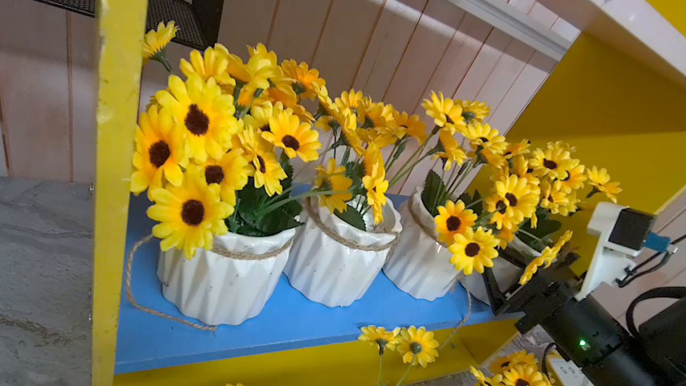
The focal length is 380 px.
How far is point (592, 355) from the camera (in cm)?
35.8
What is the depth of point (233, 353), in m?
0.274
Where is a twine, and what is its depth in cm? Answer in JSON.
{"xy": [345, 242], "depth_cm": 29.1}
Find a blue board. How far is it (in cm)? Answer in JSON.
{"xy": [154, 342], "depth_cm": 24.9}
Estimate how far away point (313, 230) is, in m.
0.299
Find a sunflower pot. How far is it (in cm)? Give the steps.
Position in the image: (218, 286)
Opposite edges: (162, 283), (280, 275)
Size in pixels = sqrt((280 - 162)^2 + (283 - 275)^2) = 118 px
True size: about 8.1 cm
Distance = focal length * true size / size in pixels = 380 * 8.1 / 118 = 26.1 cm
